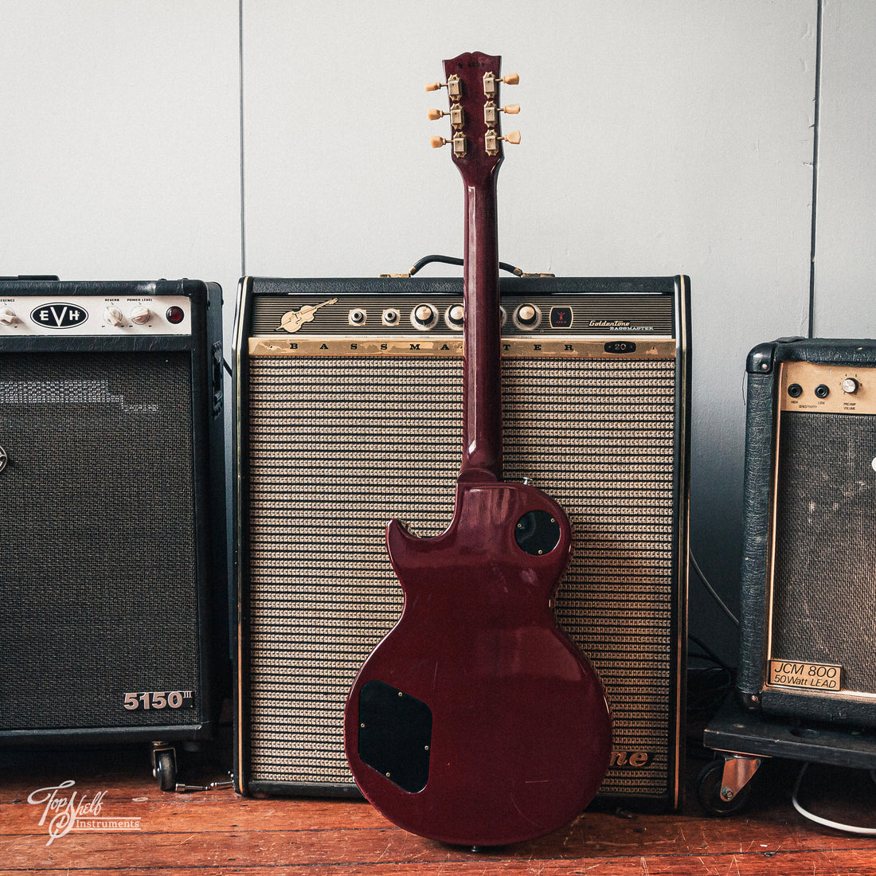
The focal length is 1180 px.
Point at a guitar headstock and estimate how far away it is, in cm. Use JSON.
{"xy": [475, 112], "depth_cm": 157.2}
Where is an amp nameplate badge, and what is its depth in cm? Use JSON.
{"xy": [805, 674], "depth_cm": 154.2}
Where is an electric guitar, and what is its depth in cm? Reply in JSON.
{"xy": [479, 592], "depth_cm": 149.7}
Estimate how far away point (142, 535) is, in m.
1.624
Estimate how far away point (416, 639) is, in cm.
150.7
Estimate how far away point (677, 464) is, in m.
1.570
